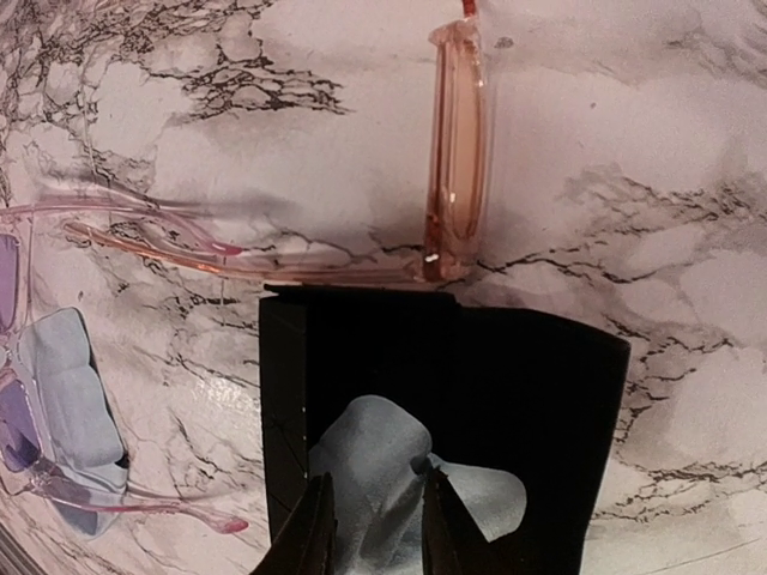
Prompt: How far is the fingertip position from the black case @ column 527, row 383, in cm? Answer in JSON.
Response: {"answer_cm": 4.9}

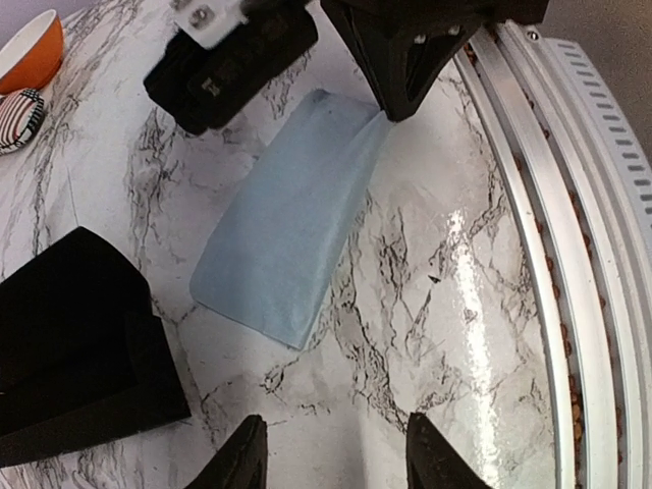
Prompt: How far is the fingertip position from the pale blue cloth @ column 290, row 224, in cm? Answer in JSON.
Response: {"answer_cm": 10.4}

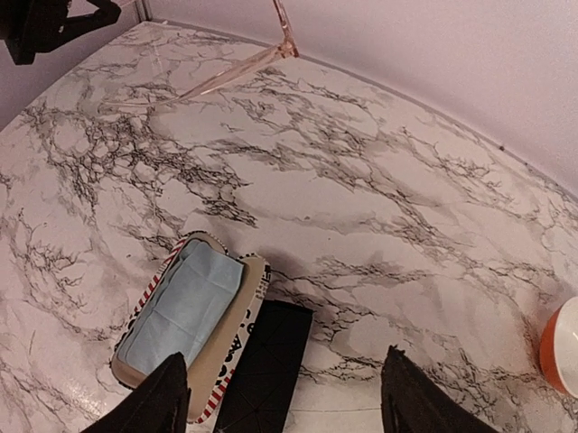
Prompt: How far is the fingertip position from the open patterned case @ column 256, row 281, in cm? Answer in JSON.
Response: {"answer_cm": 16.3}

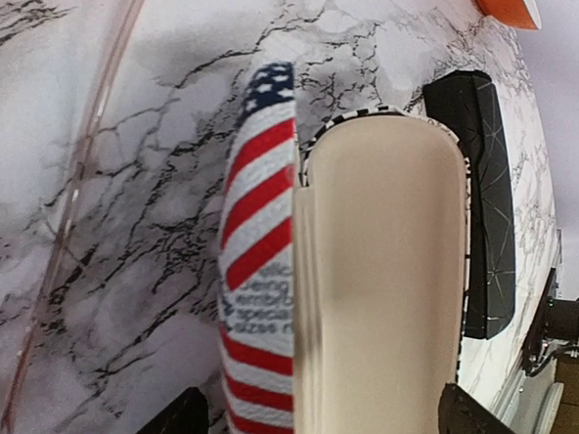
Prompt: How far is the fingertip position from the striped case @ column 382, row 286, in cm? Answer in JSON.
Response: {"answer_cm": 4.6}

